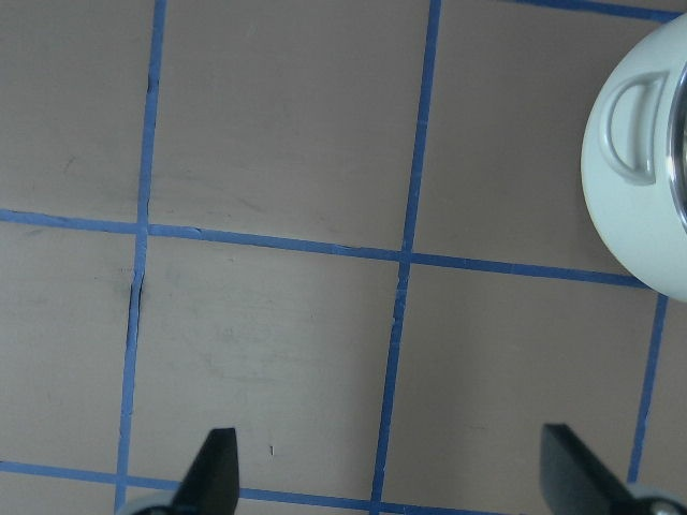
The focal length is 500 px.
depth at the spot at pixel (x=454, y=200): 44.7 centimetres.
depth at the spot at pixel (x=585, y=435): 46.4 centimetres.
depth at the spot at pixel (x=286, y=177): 44.4 centimetres.
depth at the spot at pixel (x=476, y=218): 44.8 centimetres.
